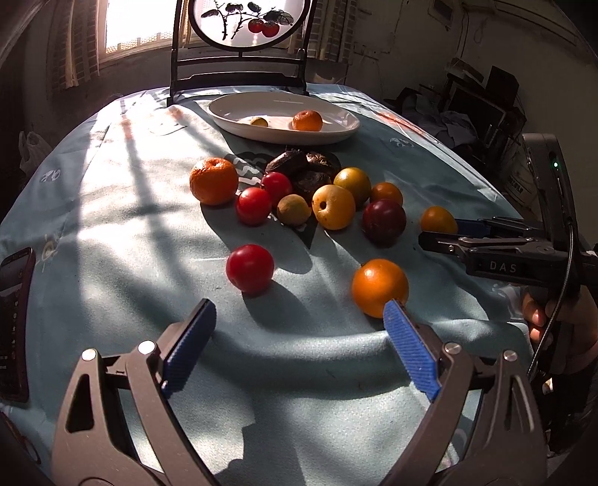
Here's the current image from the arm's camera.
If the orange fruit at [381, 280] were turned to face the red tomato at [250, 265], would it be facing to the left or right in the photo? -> Left
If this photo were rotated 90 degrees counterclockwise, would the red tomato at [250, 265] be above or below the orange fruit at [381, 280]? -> Below
